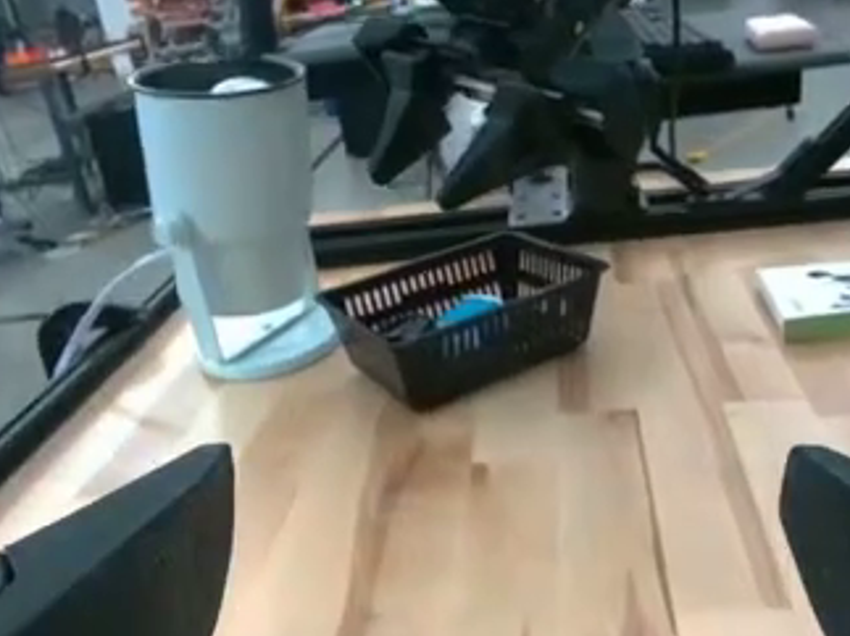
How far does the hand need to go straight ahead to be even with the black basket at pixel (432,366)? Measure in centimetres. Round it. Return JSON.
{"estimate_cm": 35}
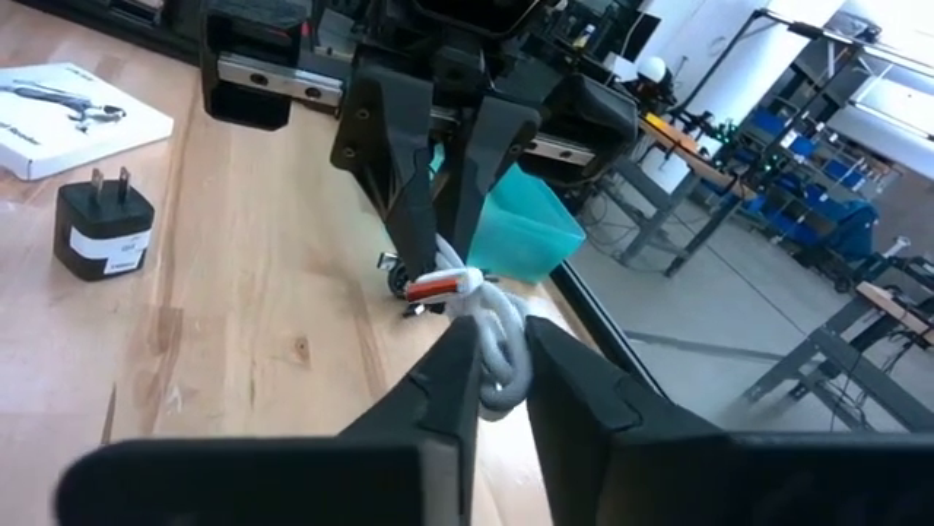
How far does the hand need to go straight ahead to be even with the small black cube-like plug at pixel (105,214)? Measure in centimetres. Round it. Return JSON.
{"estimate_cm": 12}
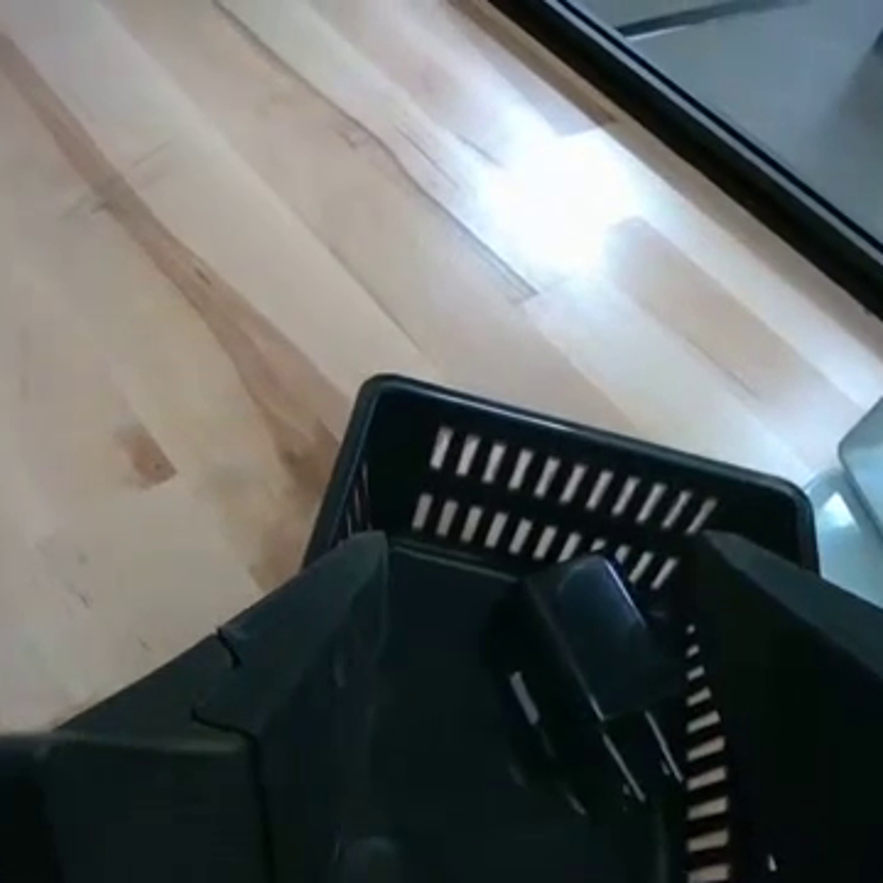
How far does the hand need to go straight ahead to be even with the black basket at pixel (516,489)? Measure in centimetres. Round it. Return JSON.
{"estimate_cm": 9}
